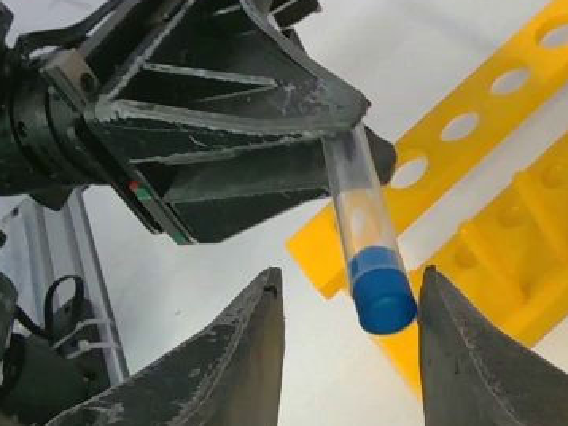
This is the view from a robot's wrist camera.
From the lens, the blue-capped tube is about 0.14 m away.
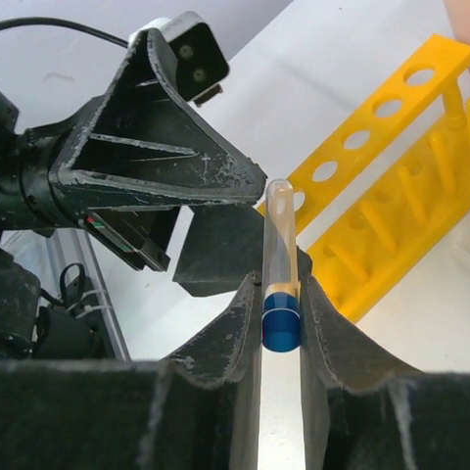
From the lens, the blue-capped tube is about 0.14 m away.
